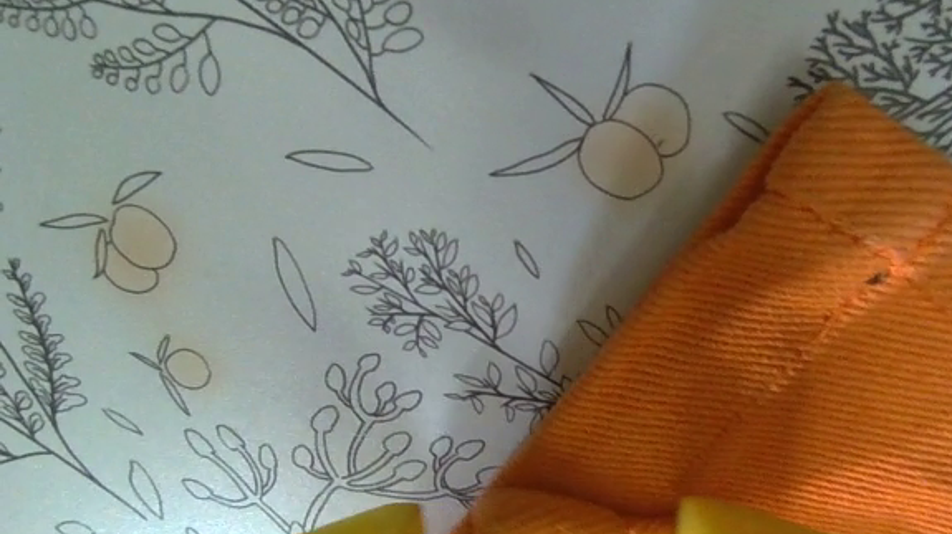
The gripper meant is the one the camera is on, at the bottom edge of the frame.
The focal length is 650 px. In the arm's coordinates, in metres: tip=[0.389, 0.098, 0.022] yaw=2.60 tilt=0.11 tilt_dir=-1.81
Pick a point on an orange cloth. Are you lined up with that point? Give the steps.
Orange cloth: pixel (836, 367)
Going straight down, the gripper lands at: (547, 530)
Gap right in the picture ~ 0.038 m
Gap up in the picture ~ 0.026 m
Picture right, in the arm's axes = (cos(yaw), sin(yaw)) = (cos(2.60), sin(2.60)) = (-0.857, 0.516)
Picture up, in the arm's axes = (-sin(yaw), cos(yaw)) = (-0.516, -0.857)
Move = gap right * picture right + gap up * picture up = 0.038 * (-0.857, 0.516) + 0.026 * (-0.516, -0.857) = (-0.046, -0.003) m
Goal = tip + move = (0.389, 0.098) + (-0.046, -0.003) = (0.343, 0.095) m
Length of the move = sqrt((-0.046)**2 + (-0.003)**2) = 0.046 m
Lined up (within 0.02 m)? 0.046 >= 0.02, so no
